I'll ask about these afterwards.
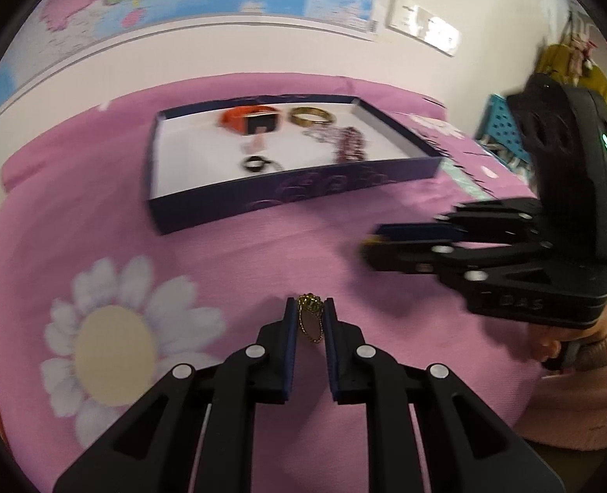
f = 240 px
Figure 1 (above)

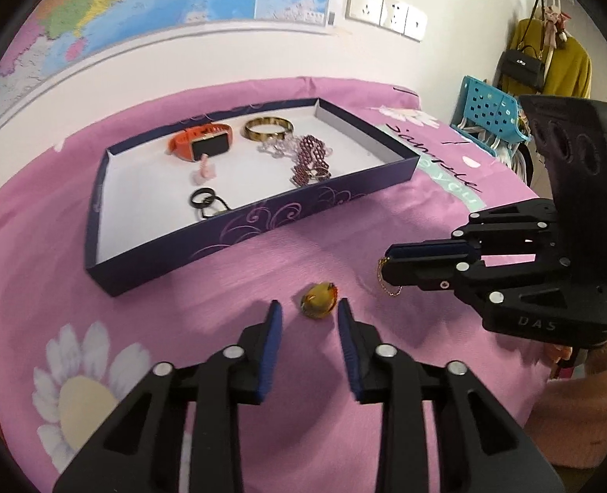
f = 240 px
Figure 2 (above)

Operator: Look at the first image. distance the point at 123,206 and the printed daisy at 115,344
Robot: 11.9 cm
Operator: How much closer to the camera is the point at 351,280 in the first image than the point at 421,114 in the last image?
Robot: 29.4 cm
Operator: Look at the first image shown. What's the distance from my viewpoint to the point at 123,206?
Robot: 15.9 cm
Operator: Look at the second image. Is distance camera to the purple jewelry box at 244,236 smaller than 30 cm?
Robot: yes
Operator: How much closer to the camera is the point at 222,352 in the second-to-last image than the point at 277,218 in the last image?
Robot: 5.5 cm
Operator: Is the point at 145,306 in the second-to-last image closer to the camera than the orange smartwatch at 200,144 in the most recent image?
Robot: yes
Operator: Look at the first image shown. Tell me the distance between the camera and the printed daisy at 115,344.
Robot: 9.5 cm
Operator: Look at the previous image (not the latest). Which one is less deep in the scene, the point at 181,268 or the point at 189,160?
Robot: the point at 181,268
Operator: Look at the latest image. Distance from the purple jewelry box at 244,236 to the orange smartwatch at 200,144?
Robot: 12.5 cm
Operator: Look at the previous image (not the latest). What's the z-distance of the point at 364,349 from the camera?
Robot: 7.9 cm
